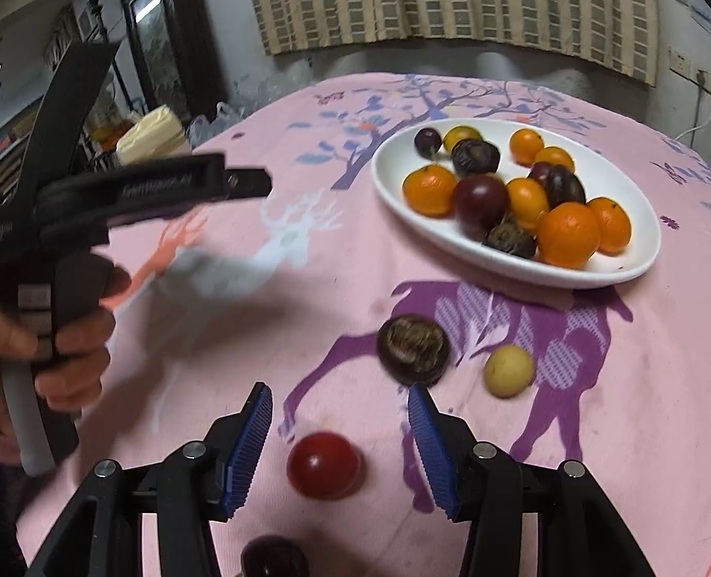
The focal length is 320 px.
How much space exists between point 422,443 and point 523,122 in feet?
1.48

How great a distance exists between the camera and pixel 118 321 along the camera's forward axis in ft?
0.72

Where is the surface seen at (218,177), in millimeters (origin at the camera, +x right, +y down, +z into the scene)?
(-52, -43, 109)

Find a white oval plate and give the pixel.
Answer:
(391, 185)

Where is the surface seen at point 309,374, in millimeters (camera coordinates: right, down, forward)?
(-24, 47, 167)

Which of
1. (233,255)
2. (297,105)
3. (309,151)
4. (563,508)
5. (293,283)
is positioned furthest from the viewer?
(297,105)

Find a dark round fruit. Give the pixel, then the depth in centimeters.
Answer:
(413,348), 14.7 centimeters

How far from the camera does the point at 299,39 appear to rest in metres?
0.91

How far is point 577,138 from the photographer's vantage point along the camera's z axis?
333 millimetres

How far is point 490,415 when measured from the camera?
13.6 cm

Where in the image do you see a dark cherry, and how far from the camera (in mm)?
[275,567], 81 mm

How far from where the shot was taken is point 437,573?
88mm

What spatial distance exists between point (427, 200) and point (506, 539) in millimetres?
207

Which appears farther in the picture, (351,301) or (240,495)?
(351,301)

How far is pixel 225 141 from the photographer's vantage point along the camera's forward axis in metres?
0.46

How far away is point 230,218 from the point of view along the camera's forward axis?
0.29 metres

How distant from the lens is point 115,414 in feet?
0.52

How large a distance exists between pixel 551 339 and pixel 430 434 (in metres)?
0.11

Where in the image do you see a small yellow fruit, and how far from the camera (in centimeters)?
(509,371), 13.1 centimeters

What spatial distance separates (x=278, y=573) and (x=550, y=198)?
0.26m

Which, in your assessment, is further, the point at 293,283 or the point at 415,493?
the point at 293,283

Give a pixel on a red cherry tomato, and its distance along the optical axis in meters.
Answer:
(322, 465), 0.109 meters
